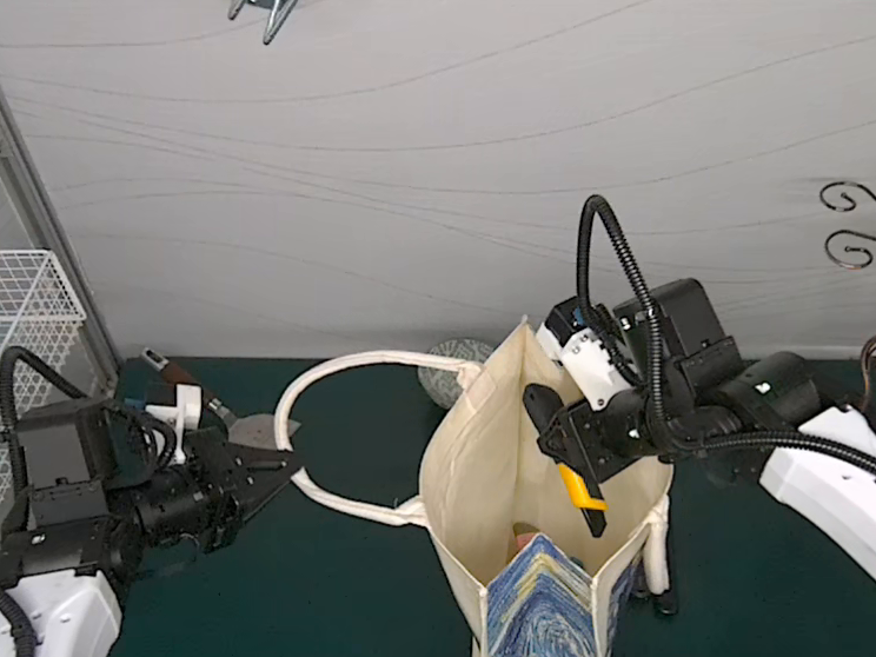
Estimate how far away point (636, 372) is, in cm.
63.1
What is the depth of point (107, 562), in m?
0.575
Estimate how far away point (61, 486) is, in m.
0.613
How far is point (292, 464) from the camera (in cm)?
76.3
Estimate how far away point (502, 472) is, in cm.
95.7
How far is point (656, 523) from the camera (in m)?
0.713
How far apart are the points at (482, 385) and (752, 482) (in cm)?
32.6
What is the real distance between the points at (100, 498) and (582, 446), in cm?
36.6
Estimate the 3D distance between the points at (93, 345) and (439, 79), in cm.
62.0
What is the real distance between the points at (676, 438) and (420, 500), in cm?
23.7
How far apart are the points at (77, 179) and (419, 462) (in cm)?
62.1
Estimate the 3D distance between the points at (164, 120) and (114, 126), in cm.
7.0
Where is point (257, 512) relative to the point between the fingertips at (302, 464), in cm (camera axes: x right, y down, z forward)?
-2.9, 4.0, -4.1
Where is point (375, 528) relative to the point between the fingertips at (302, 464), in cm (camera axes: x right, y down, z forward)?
7.1, 5.3, -4.2
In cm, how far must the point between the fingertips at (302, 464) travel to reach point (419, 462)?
10.6
